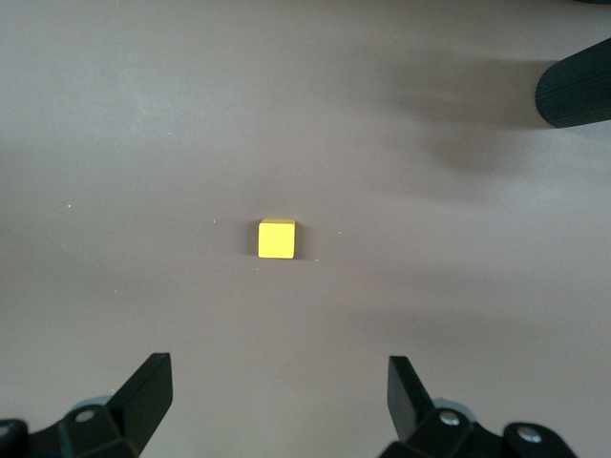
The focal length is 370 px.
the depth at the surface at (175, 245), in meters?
0.570 m
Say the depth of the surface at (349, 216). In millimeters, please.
565 mm
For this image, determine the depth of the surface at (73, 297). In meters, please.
0.582 m
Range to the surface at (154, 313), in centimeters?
58.7 cm
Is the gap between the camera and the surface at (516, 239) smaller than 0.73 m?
yep
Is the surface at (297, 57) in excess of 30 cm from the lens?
yep
